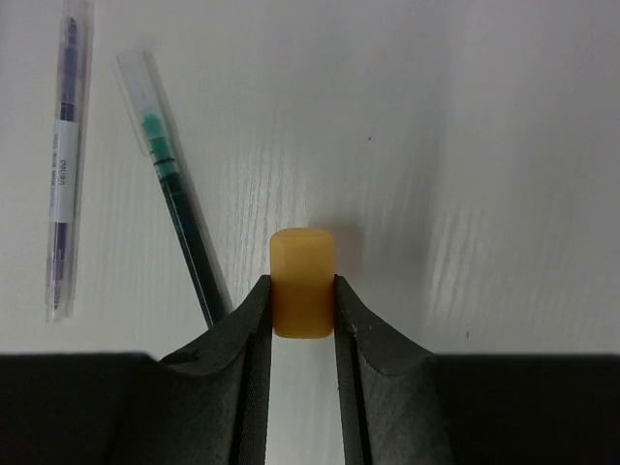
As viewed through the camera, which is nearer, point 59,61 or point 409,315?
point 409,315

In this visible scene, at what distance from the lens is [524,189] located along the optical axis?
0.140 m

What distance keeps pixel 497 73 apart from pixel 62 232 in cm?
20.7

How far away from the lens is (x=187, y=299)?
17.6 centimetres

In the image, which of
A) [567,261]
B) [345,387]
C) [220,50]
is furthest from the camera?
[220,50]

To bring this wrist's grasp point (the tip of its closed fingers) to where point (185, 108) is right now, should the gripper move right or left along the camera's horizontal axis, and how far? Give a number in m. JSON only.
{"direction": "left", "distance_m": 0.052}

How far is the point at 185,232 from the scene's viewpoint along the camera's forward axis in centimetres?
16.5

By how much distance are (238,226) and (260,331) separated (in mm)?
79

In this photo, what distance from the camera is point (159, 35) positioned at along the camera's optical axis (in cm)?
16.5

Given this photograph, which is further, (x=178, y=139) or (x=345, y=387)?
(x=178, y=139)

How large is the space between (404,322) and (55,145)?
0.602ft

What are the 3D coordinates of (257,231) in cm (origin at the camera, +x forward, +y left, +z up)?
(16.5, 2.2, 0.1)

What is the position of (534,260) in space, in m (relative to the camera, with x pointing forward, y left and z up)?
(0.142, -0.086, -0.010)

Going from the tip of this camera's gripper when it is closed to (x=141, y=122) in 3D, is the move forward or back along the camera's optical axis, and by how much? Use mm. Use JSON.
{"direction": "forward", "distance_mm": 22}

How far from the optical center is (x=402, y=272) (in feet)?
0.504

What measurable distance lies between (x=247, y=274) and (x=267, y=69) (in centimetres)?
8.8

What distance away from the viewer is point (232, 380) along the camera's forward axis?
0.199 ft

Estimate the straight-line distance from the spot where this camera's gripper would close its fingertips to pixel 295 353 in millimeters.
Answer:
37

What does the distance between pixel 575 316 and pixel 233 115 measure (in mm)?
157

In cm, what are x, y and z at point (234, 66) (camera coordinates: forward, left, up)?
(15.9, 3.1, 7.1)

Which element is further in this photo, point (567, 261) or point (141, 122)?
point (141, 122)

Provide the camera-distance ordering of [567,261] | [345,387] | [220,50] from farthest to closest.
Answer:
[220,50]
[567,261]
[345,387]

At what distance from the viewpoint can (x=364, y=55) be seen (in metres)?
0.148

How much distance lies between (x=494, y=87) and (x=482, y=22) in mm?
24

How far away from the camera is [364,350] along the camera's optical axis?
78 millimetres

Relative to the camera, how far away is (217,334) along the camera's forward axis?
0.090 meters

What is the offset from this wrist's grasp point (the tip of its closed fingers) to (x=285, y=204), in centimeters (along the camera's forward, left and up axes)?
(1.2, 0.8, 3.3)
